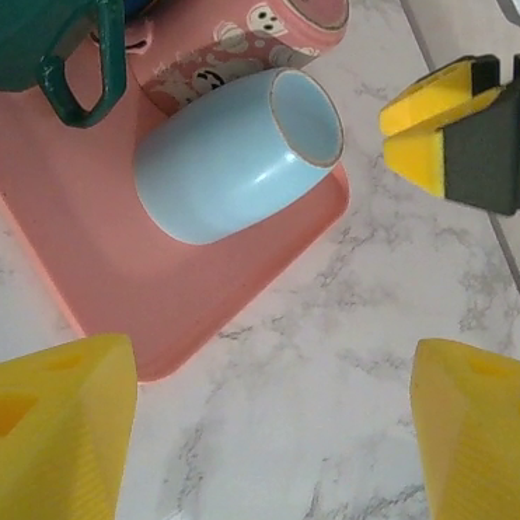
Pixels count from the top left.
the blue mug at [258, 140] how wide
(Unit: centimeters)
About 7.4 cm across.

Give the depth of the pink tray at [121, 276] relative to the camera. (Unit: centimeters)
It's about 29.6 cm away.

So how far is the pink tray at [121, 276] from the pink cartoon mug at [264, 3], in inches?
~6.4 in

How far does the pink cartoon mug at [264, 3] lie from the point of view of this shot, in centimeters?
27.4 cm or so.

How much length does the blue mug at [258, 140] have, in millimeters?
I make the blue mug at [258, 140] about 121 mm.

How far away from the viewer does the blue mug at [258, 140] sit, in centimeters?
Approximately 27.2 cm.

